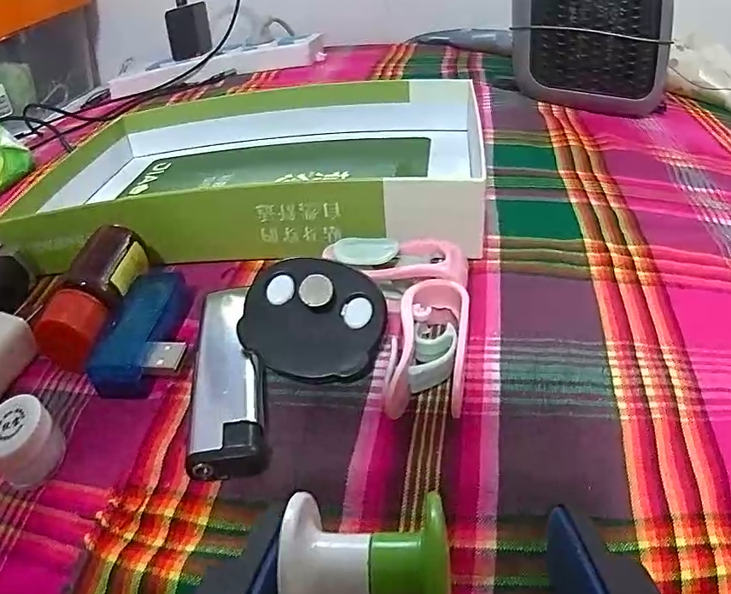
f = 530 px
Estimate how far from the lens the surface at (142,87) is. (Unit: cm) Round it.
Its depth is about 55 centimeters.
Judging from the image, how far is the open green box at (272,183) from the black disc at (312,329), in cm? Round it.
roughly 6 centimeters
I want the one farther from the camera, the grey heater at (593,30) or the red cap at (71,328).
The grey heater is deeper.
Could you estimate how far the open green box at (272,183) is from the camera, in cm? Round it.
Approximately 19 centimeters.
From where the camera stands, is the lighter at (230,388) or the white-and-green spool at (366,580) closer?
The white-and-green spool is the nearer one.
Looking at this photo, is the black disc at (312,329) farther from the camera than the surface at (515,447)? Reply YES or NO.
YES
